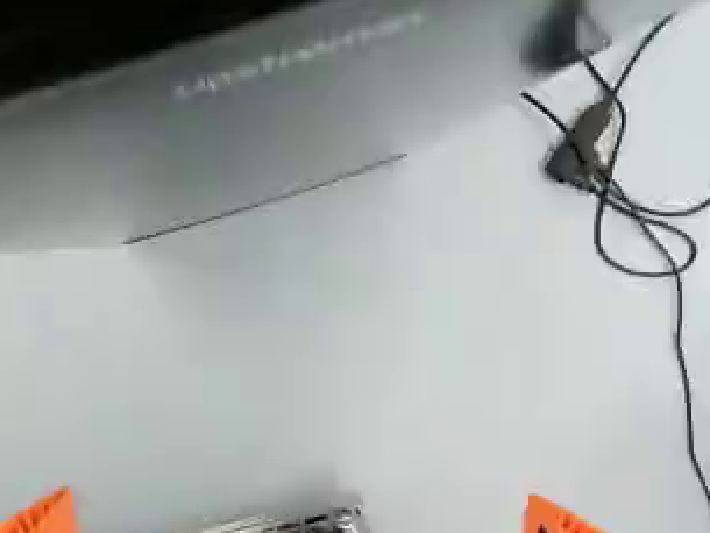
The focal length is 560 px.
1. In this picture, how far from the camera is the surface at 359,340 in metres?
0.935 metres.
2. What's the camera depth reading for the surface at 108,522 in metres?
About 0.866 metres.
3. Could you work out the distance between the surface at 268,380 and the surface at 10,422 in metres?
Looks like 0.431 metres.
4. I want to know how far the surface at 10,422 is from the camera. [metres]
I'd say 0.831 metres.
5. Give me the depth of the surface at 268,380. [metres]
Depth: 0.907 metres.
